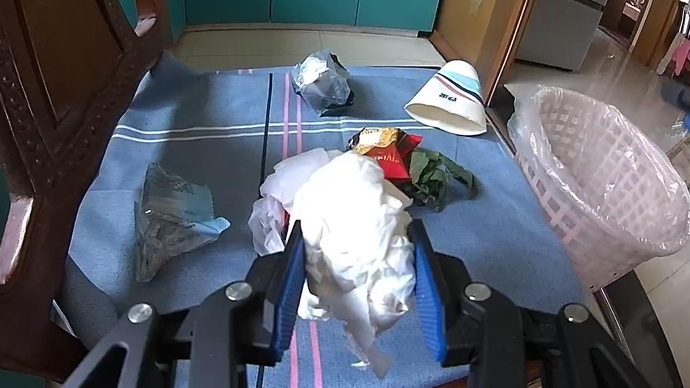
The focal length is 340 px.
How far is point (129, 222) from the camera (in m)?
0.230
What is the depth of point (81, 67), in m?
0.185
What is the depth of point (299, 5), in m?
1.467
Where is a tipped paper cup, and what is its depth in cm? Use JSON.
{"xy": [448, 106], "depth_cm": 35.0}
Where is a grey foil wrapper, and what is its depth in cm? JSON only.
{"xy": [324, 79], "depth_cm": 34.9}
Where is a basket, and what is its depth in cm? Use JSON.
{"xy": [604, 188], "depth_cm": 42.5}
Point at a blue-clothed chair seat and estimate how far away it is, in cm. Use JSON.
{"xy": [196, 134], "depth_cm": 32.3}
